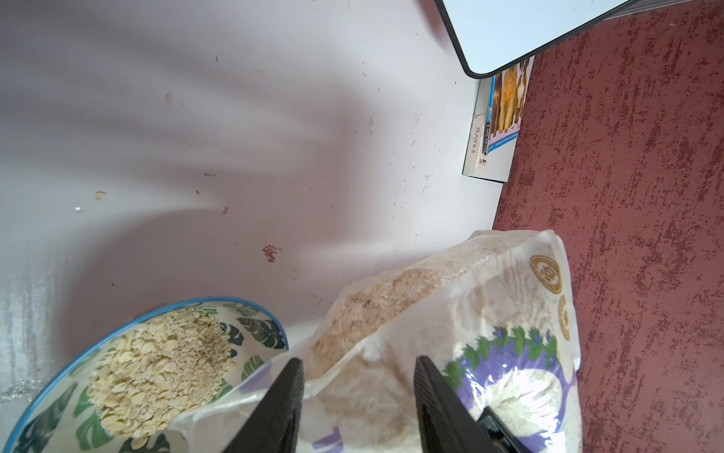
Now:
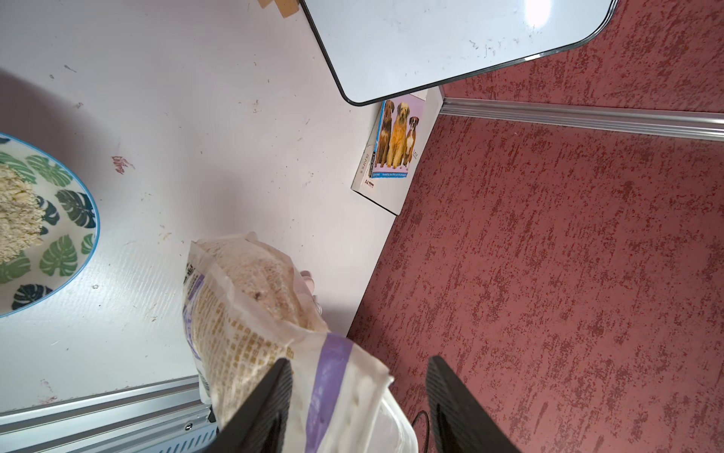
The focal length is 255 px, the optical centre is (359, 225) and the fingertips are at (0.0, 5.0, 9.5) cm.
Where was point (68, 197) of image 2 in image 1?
[252, 323]
